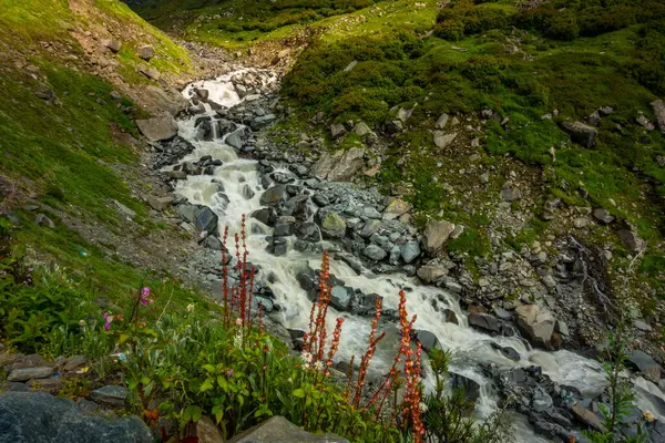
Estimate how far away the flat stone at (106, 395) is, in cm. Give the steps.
Endpoints: (91, 391), (127, 398)
Physical span ≈ 35.8 cm
Span in pixels = √((127 − 91)² + (398 − 391)²) = 37 px
Focal length ≈ 400 px
Distance from the camera = focal length × physical span ÷ span in pixels = 400 × 35.8 ÷ 37 = 387.0 cm
